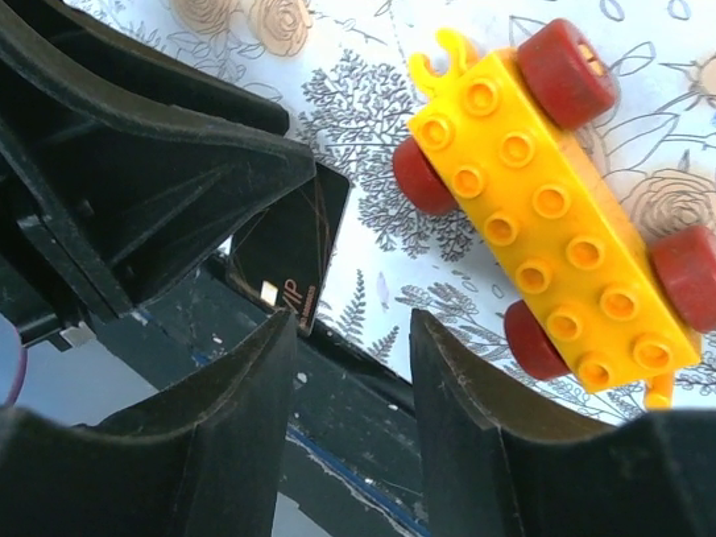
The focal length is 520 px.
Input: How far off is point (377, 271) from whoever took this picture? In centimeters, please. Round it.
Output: Around 21 cm
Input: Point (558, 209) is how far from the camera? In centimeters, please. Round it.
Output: Around 13 cm
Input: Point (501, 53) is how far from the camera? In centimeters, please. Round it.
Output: Around 13 cm
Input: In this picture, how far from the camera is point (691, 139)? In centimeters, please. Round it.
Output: Around 14 cm
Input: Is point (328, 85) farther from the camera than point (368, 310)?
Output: No
